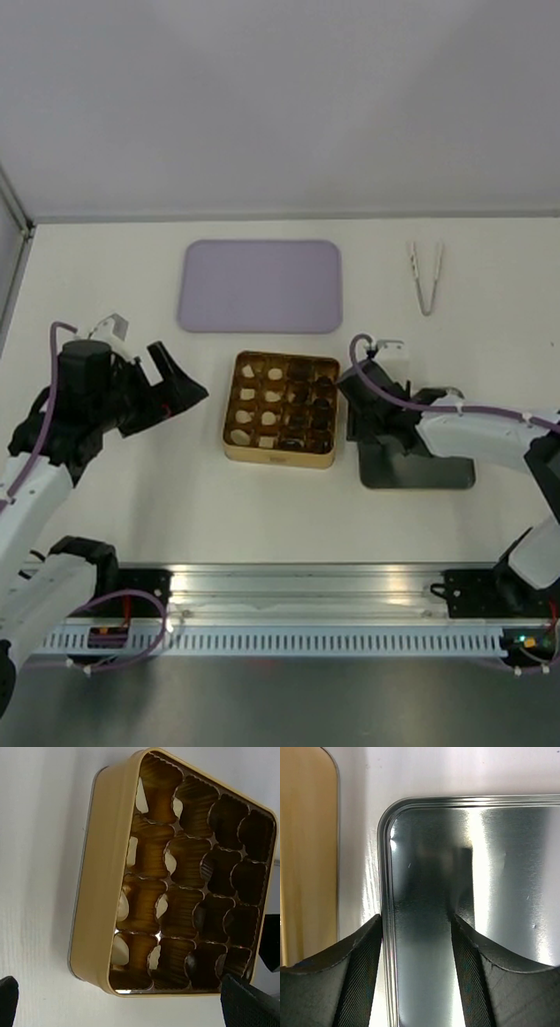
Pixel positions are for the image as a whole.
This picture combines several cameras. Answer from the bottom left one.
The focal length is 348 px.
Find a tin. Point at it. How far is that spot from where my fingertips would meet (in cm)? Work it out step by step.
Where the fingertips would meet: pixel (115, 979), depth: about 14.9 cm
Tin: pixel (97, 881), depth: about 26.1 cm
Ahead = object depth - fingertip depth = 26.1 - 14.9 = 11.2 cm
Right of the fingertips: about -1.5 cm
Down from the fingertips: about -5.9 cm
Straight-line distance = sqrt(ahead^2 + right^2 + down^2) = sqrt(11.2^2 + (-1.5)^2 + (-5.9)^2) = 12.7 cm
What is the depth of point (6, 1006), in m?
0.134
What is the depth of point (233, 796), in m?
0.298
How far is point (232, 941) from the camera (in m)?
0.338
